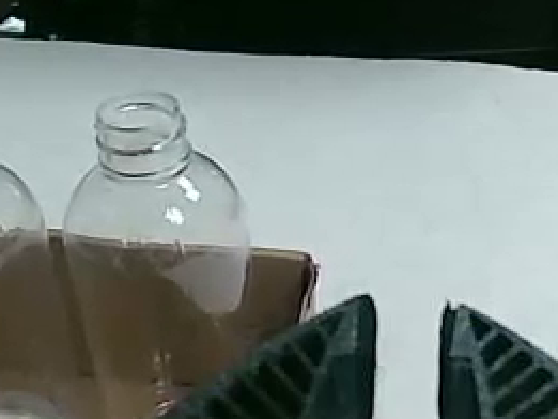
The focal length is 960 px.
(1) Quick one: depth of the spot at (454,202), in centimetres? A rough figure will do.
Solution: 38
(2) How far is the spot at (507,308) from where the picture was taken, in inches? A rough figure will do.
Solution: 13
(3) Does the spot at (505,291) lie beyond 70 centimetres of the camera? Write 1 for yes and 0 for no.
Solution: 0
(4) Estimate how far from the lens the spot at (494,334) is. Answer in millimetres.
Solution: 128
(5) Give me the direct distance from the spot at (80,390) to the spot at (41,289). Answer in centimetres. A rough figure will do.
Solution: 5
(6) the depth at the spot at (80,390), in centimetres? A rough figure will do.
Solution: 29
